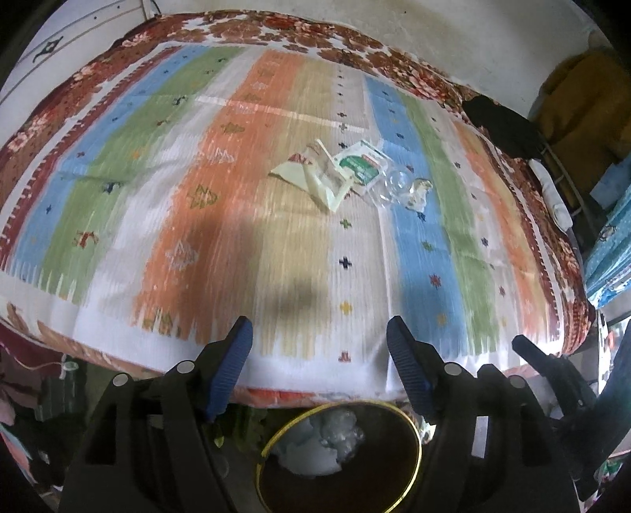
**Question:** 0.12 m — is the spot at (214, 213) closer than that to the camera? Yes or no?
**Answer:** No

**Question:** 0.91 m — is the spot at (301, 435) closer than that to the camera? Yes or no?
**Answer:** Yes

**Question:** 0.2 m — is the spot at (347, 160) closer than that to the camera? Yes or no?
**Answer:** No

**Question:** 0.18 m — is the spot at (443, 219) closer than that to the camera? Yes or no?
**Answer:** No

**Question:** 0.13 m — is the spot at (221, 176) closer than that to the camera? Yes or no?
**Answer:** No

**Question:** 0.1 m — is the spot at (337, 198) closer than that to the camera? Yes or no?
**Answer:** No

